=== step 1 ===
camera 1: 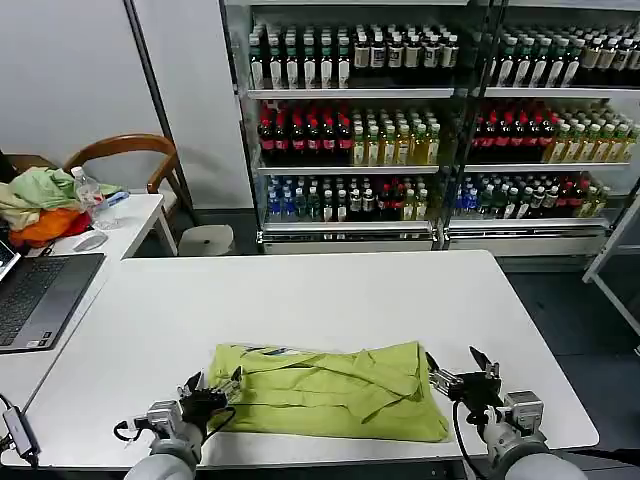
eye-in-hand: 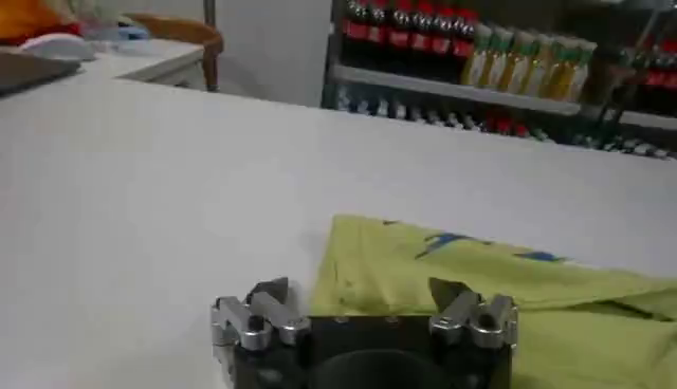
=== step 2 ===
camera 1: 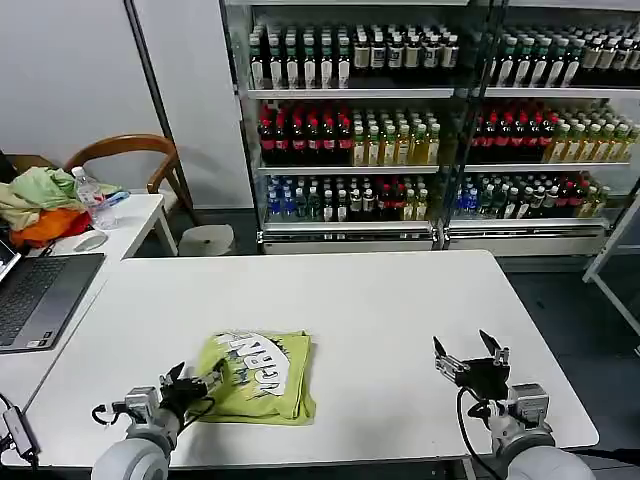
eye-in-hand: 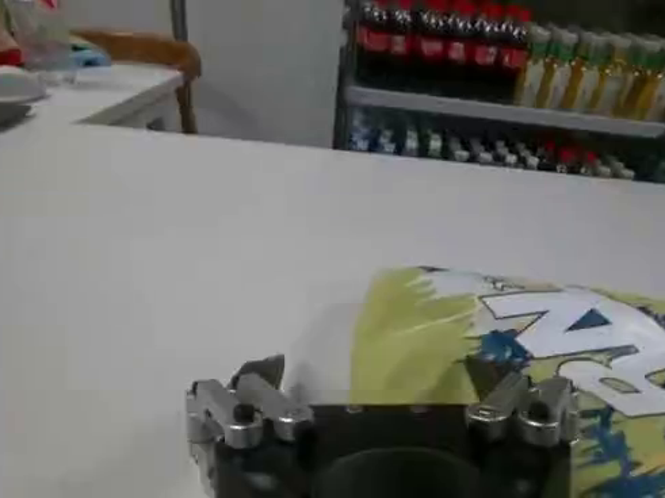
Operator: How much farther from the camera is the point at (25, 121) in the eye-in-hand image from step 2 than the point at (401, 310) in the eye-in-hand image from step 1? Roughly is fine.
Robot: 34 cm.
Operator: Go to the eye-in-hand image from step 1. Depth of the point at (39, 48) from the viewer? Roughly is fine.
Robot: 59 cm.
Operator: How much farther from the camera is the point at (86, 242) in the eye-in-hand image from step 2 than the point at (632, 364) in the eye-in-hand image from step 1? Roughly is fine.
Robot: 13 cm.
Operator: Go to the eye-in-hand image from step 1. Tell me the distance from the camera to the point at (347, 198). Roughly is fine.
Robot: 34 cm.
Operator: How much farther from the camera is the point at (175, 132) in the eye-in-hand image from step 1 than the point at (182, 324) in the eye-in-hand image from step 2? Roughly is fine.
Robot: 15 cm.
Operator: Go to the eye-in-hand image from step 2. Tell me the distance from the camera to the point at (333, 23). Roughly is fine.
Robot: 163 cm.
